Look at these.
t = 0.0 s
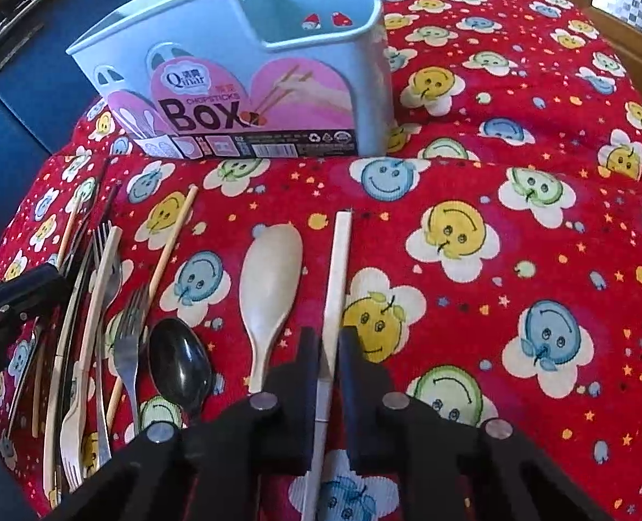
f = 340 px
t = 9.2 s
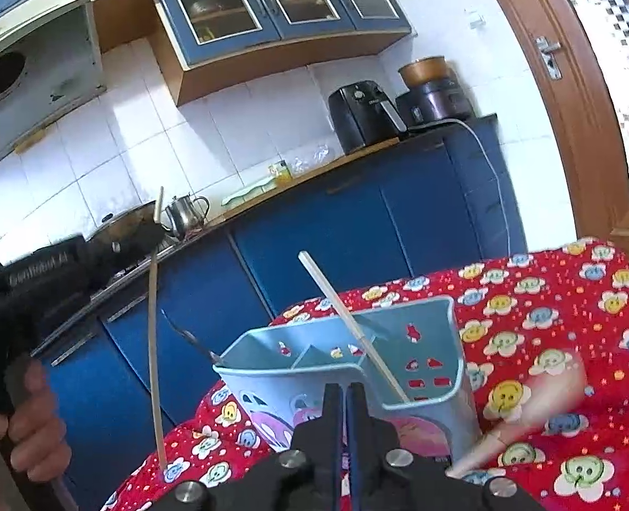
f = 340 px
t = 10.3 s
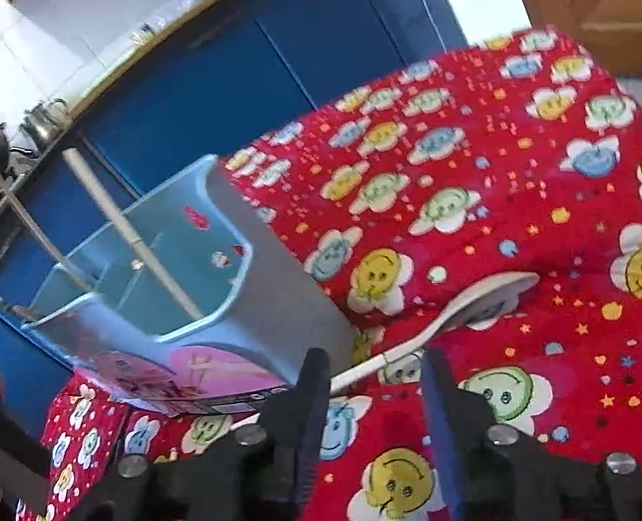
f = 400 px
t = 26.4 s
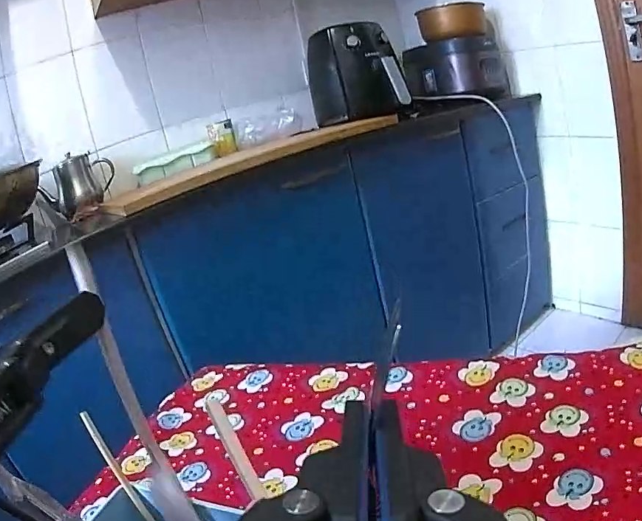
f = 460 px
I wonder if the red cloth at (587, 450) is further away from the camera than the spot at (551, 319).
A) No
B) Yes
A
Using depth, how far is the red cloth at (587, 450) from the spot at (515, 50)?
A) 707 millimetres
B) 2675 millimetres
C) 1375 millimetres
C
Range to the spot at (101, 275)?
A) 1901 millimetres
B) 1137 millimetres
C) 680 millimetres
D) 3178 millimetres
C
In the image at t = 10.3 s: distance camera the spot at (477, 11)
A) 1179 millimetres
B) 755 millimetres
A
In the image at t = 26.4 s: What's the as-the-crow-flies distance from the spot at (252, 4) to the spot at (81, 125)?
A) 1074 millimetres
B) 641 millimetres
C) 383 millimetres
B
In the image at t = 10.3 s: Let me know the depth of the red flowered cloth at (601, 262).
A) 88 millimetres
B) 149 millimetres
B
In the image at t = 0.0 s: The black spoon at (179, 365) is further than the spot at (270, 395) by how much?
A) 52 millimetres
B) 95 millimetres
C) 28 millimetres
A
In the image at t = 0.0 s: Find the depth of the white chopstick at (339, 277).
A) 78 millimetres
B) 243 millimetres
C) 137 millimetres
C
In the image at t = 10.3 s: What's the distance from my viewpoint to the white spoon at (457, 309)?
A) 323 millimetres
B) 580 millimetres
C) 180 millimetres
C
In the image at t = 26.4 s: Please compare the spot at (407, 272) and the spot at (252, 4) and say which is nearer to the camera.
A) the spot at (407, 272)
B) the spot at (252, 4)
A
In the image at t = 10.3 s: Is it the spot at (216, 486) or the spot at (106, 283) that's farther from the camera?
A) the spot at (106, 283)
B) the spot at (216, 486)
A
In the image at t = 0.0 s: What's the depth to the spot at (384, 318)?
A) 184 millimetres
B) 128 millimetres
B
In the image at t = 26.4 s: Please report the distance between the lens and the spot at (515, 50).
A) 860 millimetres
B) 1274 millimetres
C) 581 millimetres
B
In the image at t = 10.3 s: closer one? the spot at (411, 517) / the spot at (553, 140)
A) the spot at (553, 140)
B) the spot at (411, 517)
B
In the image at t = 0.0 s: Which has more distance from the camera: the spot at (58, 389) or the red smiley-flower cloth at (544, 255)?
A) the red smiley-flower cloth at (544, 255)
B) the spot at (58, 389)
B
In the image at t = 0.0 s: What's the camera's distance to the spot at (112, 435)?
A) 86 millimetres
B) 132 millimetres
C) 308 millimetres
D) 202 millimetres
B
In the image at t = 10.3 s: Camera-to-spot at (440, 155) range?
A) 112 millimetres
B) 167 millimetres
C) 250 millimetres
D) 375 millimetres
C
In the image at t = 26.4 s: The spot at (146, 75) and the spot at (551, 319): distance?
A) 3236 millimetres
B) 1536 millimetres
B
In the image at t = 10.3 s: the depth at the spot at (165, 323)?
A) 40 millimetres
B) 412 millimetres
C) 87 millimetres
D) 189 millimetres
D
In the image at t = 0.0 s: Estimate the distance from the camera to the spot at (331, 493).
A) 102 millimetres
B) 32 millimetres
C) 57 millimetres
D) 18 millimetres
A
